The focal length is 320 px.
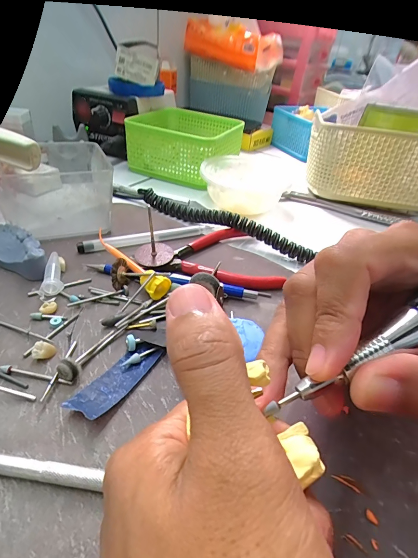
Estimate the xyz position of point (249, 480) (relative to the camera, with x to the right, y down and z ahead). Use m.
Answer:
(0.008, 0.042, 0.067)

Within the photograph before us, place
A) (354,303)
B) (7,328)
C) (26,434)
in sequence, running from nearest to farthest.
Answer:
(354,303) → (26,434) → (7,328)

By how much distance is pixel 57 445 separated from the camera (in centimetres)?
15.5

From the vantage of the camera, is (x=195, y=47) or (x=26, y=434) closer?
(x=26, y=434)

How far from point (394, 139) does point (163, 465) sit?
0.394m

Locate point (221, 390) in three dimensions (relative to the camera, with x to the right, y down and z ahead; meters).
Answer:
(0.003, 0.027, 0.080)

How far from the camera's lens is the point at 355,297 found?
0.375 ft

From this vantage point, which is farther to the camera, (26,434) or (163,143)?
(163,143)

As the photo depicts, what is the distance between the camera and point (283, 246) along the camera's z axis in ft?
0.999

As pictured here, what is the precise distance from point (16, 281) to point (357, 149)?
14.38 inches

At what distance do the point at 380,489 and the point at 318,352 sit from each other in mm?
94

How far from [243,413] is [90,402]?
11.8 cm

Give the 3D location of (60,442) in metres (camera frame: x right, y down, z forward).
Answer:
(-0.072, 0.079, 0.157)

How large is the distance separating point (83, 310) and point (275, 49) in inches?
23.27

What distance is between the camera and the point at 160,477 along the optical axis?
3.25 inches

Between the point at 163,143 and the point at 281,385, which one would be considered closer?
the point at 281,385

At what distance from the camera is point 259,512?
2.51 inches

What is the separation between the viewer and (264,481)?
67 millimetres

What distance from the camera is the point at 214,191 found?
0.359 m

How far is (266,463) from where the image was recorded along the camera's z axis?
0.230ft

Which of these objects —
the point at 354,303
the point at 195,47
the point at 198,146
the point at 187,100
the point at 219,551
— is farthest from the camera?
the point at 187,100

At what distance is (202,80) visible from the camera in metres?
0.613

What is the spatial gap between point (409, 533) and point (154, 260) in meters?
0.222
